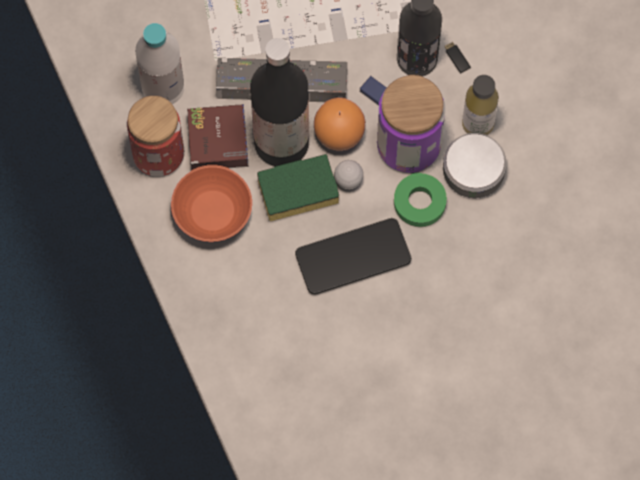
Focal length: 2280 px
How far is the spot at <278, 149> from where the picture was taken?
A: 304cm
B: 143cm
-> A
How far off is the ball at <348, 174> from whoever took this picture?
A: 160cm
B: 306cm
-> B
Need depth of the spot at <452, 203> from the camera.
A: 1471cm
B: 308cm
C: 673cm
-> B
the spot at <299, 78> further than 230cm from cam
A: No
B: Yes
-> B
Is the gap between the camera and the can at <474, 165> smaller than 520cm?
A: No
B: Yes
-> B
How far into the scene is the bowl at <211, 203>, counting from the camera?
A: 56cm
B: 99cm
C: 174cm
D: 308cm
-> D
Is the plug at <457, 57> more than 500cm from where the picture was taken?
A: Yes
B: No
-> B
